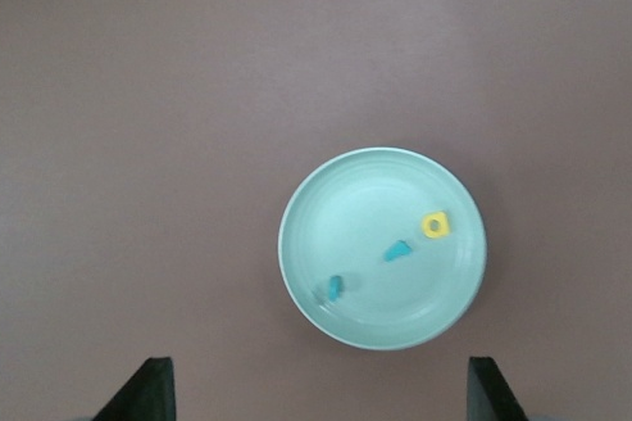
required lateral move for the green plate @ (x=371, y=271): Right.
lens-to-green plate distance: 49.7 centimetres.
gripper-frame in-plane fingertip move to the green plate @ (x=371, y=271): Right 2.7 centimetres, then down 5.8 centimetres.
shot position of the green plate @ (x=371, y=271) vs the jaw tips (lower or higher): Higher.
